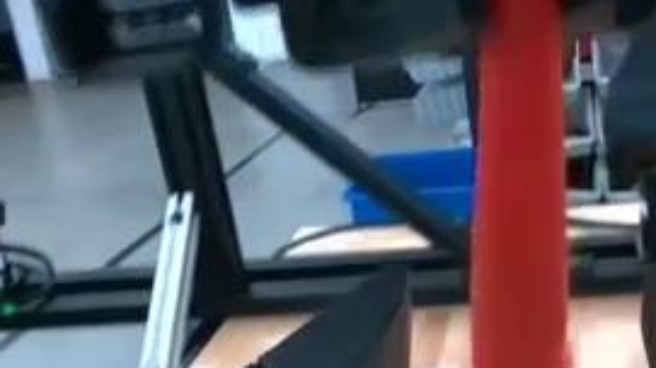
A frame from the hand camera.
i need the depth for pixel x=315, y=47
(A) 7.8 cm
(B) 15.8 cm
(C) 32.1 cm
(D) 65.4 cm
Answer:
(B) 15.8 cm
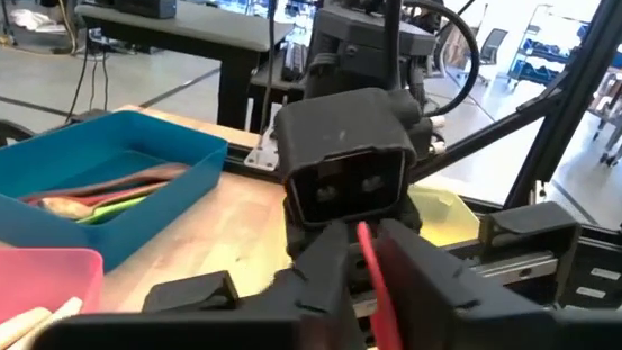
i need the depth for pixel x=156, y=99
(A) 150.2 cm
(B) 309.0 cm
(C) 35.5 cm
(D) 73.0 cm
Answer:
(B) 309.0 cm
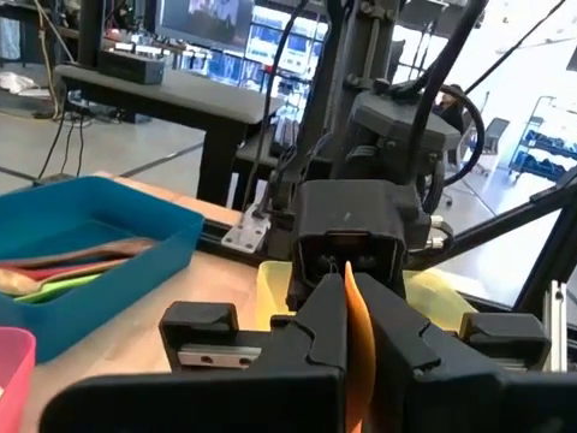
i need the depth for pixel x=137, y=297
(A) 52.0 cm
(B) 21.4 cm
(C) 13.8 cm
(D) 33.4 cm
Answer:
(D) 33.4 cm
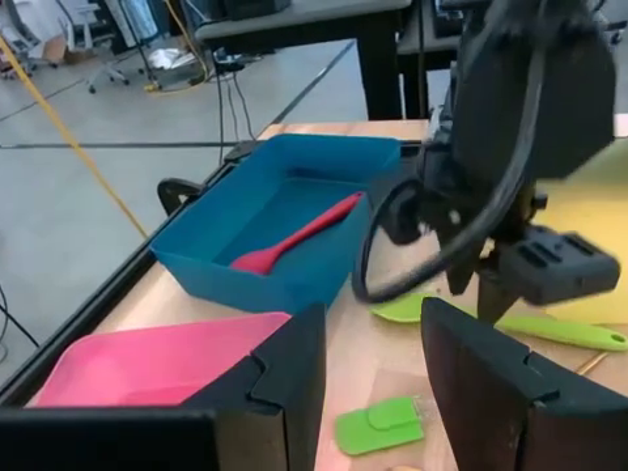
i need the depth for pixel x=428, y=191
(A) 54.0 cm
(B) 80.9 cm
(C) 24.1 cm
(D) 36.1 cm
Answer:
(C) 24.1 cm
